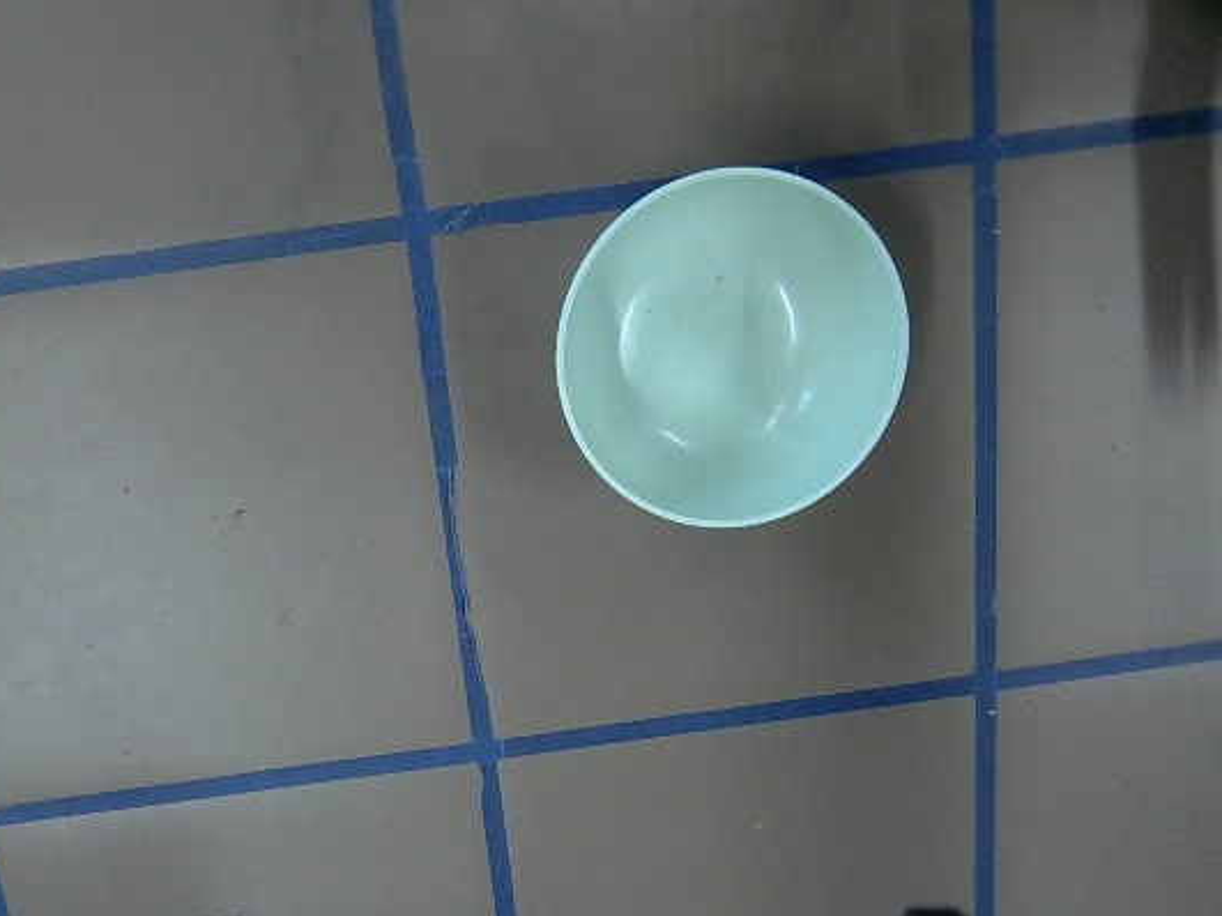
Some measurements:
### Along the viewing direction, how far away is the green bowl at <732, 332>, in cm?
about 46.0 cm

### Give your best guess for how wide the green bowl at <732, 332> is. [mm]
about 135 mm

